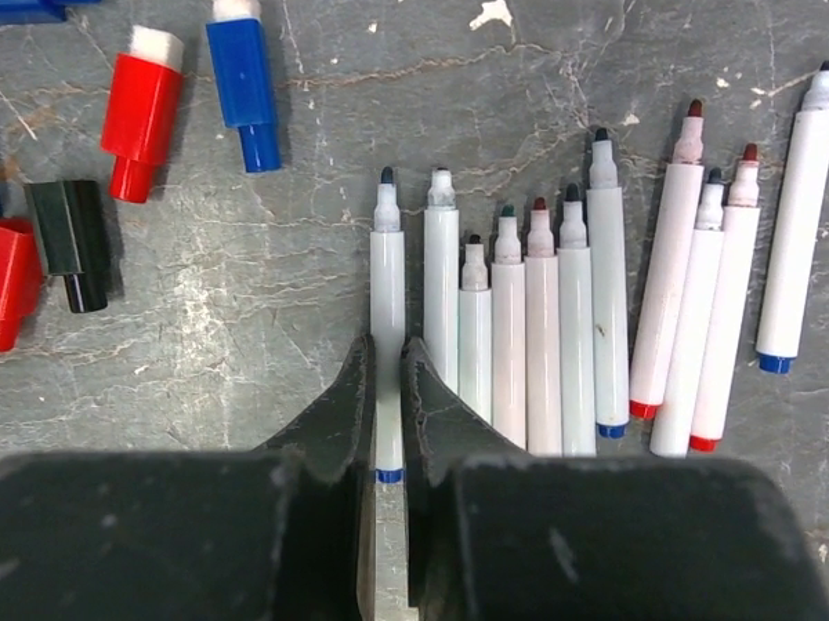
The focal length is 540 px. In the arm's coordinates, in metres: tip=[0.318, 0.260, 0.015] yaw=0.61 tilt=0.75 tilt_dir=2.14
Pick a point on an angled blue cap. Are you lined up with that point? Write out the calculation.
Angled blue cap: at (771, 363)
Going straight down, the gripper lands at: (391, 356)
Error right in the picture ≈ 0.109 m
Error up in the picture ≈ -0.003 m
Picture right, in the arm's axes = (cos(yaw), sin(yaw)) = (cos(0.61), sin(0.61)) = (0.820, 0.573)
Picture up, in the arm's axes = (-sin(yaw), cos(yaw)) = (-0.573, 0.820)
Move = error right × picture right + error up × picture up = 0.109 × (0.820, 0.573) + (-0.003) × (-0.573, 0.820) = (0.091, 0.060) m
Target = tip + move = (0.318, 0.260) + (0.091, 0.060) = (0.409, 0.320) m
Distance to move = √(0.091² + 0.060²) = 0.109 m
Lined up (within 0.02 m)? 0.109 ≥ 0.02, so no
